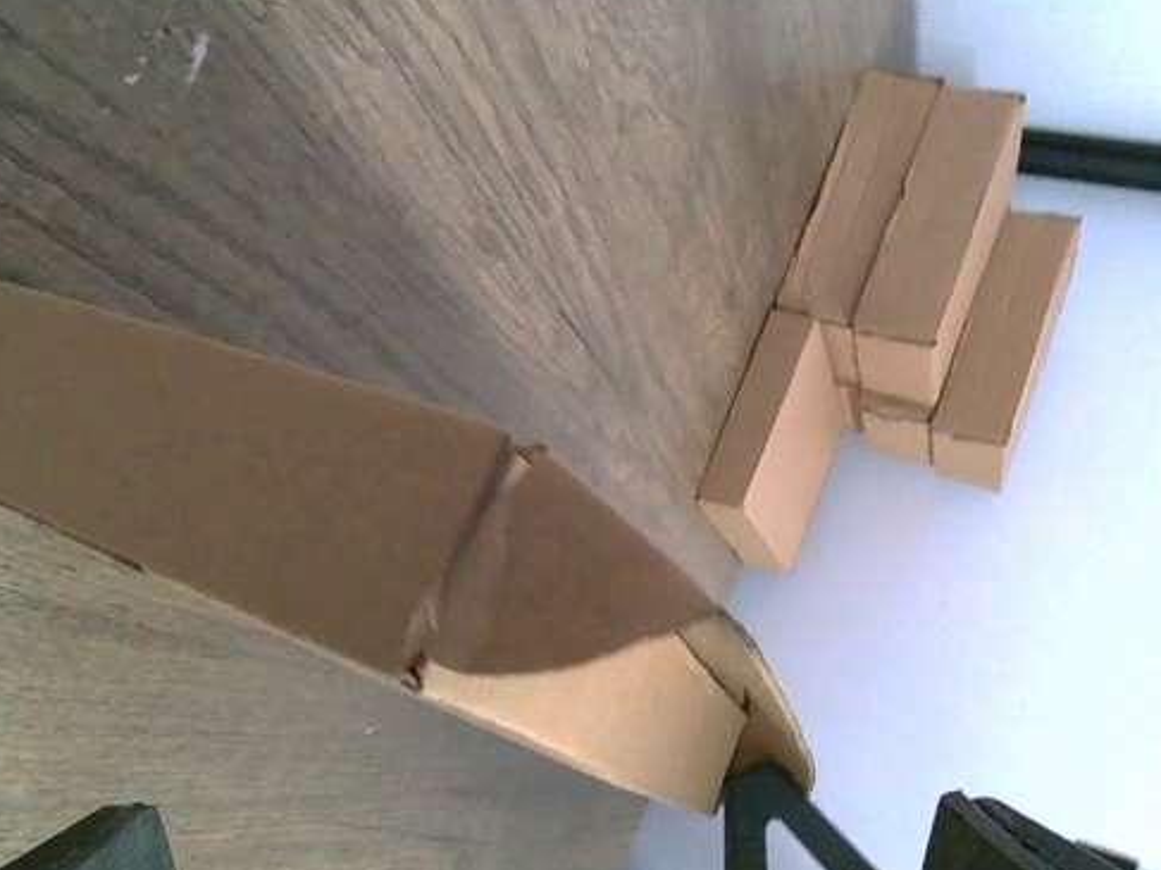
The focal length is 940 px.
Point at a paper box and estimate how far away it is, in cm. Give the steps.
Pixel: (775, 451)
Opposite edges: (737, 552), (819, 330)
Size in pixels = sqrt((819 - 737)**2 + (552 - 330)**2) = 237 px
Physical size ~ 16.6 cm
Depth = focal length * physical size / size in pixels = 940 * 16.6 / 237 = 65.8 cm
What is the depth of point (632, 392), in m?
0.46
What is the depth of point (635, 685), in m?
0.17
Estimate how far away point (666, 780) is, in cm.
21.4
